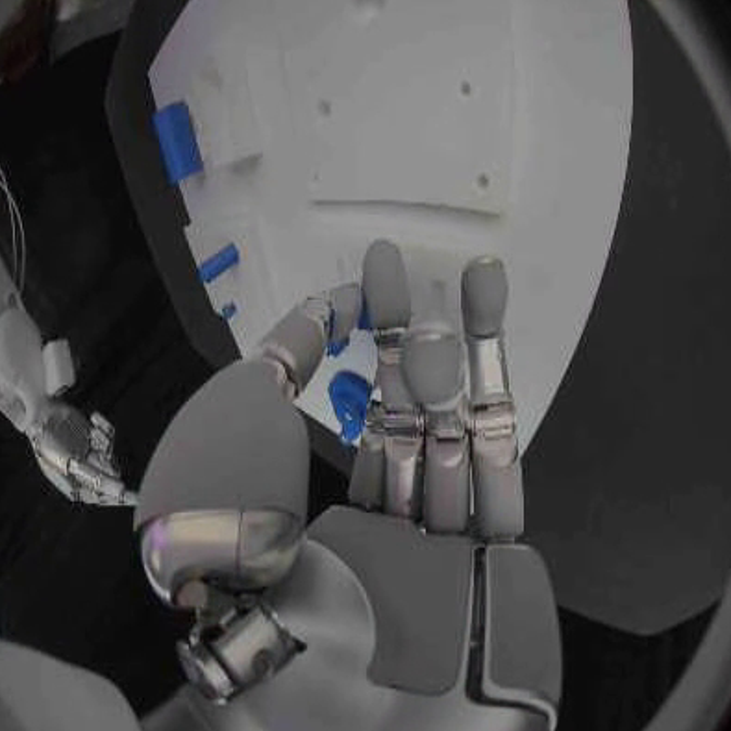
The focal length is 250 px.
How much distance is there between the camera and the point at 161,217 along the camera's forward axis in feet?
0.972

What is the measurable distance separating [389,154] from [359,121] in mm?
20

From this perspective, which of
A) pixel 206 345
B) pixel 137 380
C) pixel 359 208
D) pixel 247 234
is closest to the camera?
pixel 359 208

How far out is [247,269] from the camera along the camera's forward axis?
0.673 ft

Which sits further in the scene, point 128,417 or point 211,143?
point 128,417

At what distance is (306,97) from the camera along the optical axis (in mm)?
97

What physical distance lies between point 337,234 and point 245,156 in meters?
0.079

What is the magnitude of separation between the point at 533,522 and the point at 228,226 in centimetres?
36.0

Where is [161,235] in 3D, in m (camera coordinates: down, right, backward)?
(-0.192, -0.366, -0.332)

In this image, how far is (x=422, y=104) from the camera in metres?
0.079

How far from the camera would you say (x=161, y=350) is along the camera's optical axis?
1.101 m

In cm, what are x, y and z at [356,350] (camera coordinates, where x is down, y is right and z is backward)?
(-1.0, -0.7, -20.2)

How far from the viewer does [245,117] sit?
0.119m

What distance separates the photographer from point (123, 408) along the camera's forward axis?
2.874 ft

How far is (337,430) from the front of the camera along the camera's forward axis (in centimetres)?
31.2

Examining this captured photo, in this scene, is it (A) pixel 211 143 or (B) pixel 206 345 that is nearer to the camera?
(A) pixel 211 143

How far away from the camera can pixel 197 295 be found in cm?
36.0

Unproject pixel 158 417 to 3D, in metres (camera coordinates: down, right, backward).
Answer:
(0.203, -0.985, -0.919)

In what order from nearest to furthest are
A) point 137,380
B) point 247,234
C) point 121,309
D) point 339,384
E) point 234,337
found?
1. point 247,234
2. point 339,384
3. point 234,337
4. point 121,309
5. point 137,380

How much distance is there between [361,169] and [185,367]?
4.570ft

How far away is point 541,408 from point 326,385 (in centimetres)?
20.0

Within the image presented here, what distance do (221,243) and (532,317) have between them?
0.252 m

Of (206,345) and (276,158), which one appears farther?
(206,345)
